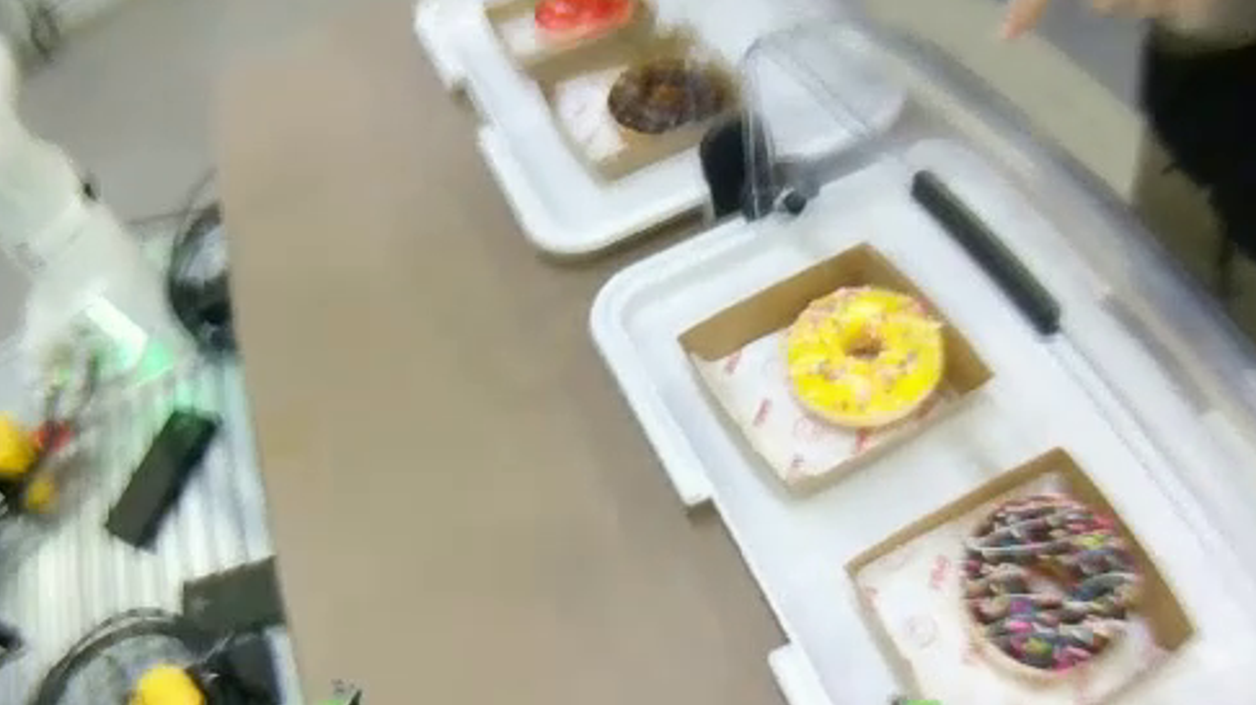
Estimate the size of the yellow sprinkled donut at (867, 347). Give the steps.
True span ≈ 9.1 cm
Opposite edges: (786, 357), (942, 357)
Span in the image = 942 − 786 = 156 px
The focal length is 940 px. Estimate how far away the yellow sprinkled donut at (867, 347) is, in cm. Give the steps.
Depth = focal length × true span / span in the image = 940 × 9.1 / 156 = 54.8 cm
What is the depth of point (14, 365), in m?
1.018
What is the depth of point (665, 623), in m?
0.502
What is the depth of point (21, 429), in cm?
86.5
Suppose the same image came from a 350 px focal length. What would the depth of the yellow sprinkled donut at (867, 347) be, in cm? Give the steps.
Depth = focal length × true span / span in the image = 350 × 9.1 / 156 = 20.4 cm
